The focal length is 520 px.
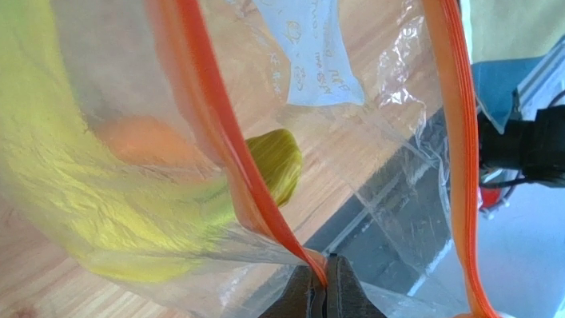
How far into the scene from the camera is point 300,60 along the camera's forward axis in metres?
0.434

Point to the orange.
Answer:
(152, 141)

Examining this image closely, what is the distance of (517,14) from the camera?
0.517 m

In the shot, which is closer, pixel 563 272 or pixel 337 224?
pixel 337 224

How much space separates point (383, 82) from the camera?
20.27 inches

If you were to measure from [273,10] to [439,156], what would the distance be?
0.876 ft

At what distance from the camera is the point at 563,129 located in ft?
1.778

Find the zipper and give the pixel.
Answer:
(192, 89)

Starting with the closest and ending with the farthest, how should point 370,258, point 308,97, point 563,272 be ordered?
point 308,97 → point 370,258 → point 563,272

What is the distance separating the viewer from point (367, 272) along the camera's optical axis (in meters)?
0.535

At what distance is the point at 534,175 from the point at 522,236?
0.237 meters

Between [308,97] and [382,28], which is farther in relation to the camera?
[382,28]

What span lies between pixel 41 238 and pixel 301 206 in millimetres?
216

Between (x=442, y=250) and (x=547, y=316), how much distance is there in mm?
433

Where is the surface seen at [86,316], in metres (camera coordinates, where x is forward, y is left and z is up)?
(0.350, 0.130, -0.106)

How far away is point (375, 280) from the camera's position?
54.3 cm

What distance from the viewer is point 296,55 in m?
0.432

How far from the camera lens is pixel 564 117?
0.545 m

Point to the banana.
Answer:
(37, 138)

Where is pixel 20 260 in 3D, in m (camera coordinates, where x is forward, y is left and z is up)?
(0.322, 0.157, -0.061)
